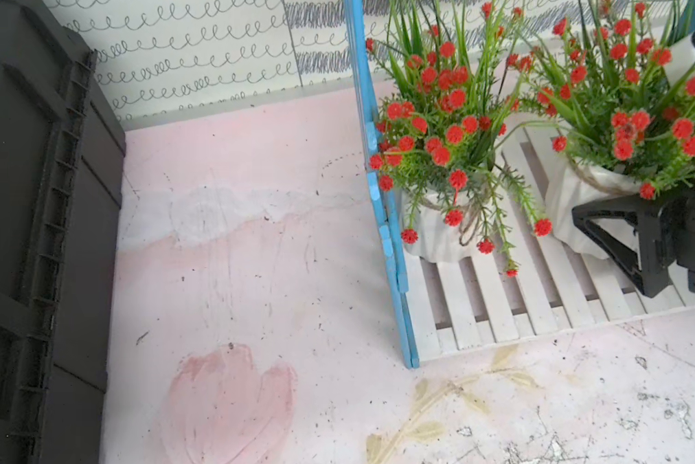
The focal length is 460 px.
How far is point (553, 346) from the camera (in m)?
0.38
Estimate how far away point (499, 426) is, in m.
0.35
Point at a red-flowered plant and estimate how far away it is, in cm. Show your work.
Location: (445, 115)
Edges: (376, 126), (515, 108)
Span in the image = √((515 − 376)² + (126 − 108)²) = 140 px
Real span ≈ 8.5 cm
Depth = focal length × real span / span in the image = 460 × 8.5 / 140 = 27.9 cm
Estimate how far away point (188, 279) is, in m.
0.43
